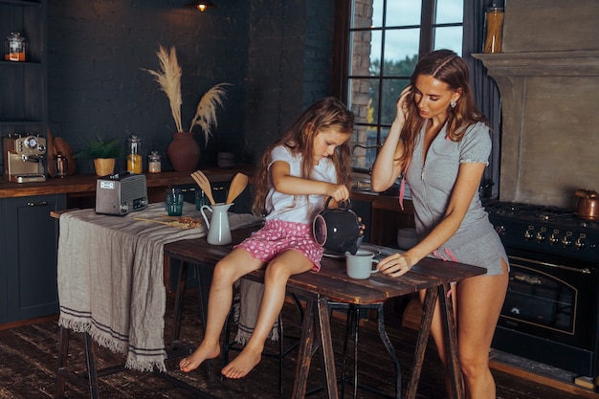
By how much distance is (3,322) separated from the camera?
4.95 metres

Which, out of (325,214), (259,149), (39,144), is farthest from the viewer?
(259,149)

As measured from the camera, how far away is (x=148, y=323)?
137 inches

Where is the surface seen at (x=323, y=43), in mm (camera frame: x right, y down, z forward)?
(203, -1297, 6289)

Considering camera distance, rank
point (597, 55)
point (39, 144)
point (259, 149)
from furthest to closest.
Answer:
1. point (259, 149)
2. point (39, 144)
3. point (597, 55)

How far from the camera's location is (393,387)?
4.23 m

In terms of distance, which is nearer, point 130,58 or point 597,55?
point 597,55

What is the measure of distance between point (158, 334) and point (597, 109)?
295 cm

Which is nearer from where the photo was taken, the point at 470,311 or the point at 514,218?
the point at 470,311

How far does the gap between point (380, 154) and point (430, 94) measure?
36 cm

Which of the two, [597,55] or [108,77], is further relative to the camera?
[108,77]

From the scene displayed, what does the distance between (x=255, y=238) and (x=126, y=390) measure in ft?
4.53

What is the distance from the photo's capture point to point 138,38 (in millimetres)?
5984

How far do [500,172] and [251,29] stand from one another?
9.01 ft

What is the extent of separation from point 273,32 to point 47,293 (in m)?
2.88

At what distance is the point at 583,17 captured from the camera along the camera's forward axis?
4.54 m

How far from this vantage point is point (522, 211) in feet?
15.1

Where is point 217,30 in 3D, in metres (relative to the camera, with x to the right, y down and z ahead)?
(-0.70, -1.46, 6.51)

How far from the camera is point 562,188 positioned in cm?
482

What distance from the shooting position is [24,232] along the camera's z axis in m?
4.93

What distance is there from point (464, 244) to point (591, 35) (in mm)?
2164

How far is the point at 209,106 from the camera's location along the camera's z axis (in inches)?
246

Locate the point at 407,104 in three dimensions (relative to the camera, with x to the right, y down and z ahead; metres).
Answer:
(0.43, -0.38, 3.04)
